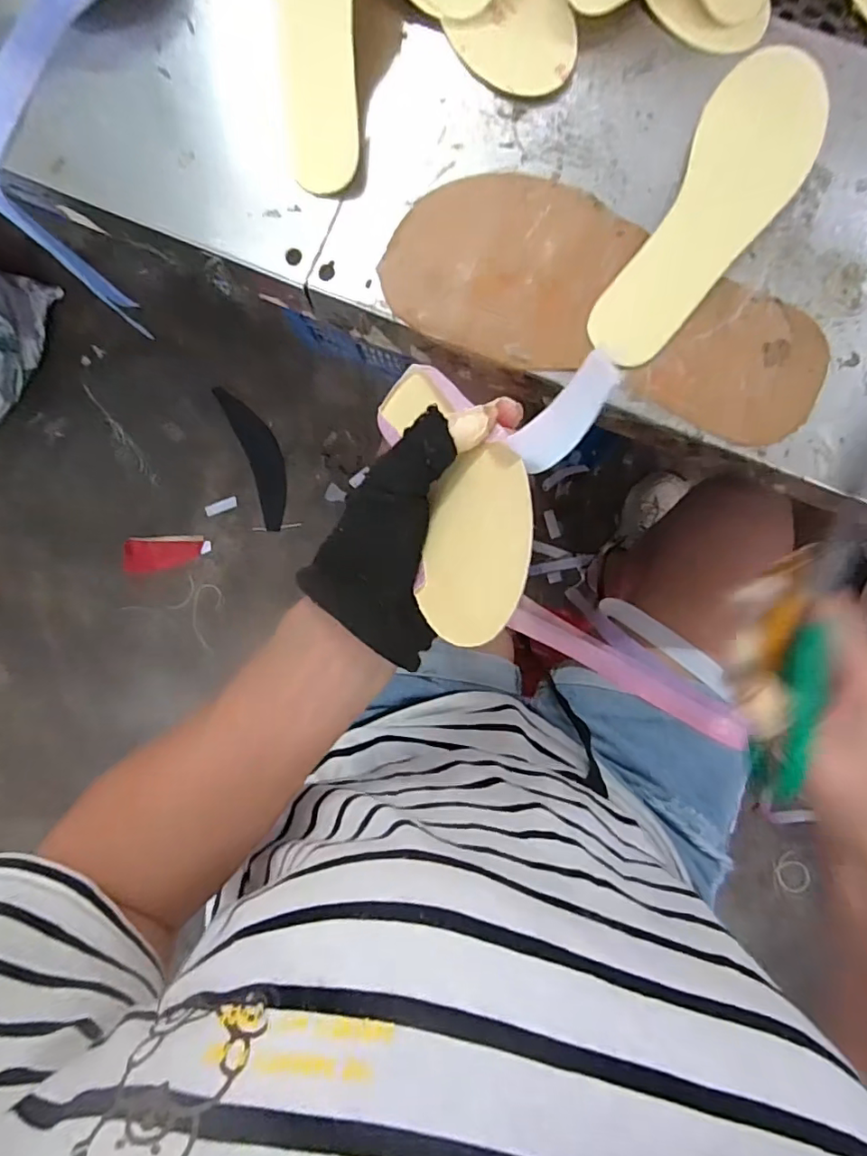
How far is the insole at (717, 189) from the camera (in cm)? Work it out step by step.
Edges: (803, 50), (627, 369)
Real size ~ 20.2 cm
Size in pixels = sqrt((803 - 627)**2 + (369 - 50)**2) = 364 px
Focal length ~ 540 px
Depth = focal length * real size / size in pixels = 540 * 20.2 / 364 = 30.0 cm
